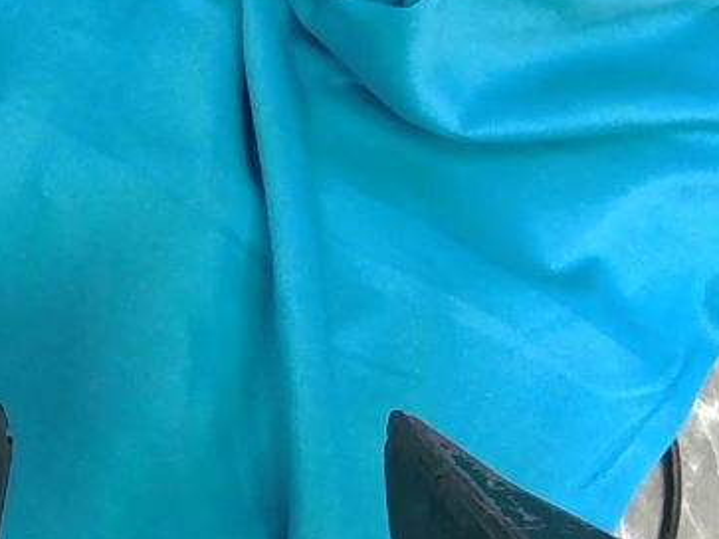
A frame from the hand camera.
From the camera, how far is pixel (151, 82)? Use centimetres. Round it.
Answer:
28
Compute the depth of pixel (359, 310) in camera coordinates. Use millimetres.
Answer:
294
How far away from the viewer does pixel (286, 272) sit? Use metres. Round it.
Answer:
0.26
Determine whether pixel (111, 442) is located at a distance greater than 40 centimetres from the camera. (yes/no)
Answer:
no
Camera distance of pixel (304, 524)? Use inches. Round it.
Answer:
10
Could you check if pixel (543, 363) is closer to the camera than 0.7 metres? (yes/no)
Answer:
yes
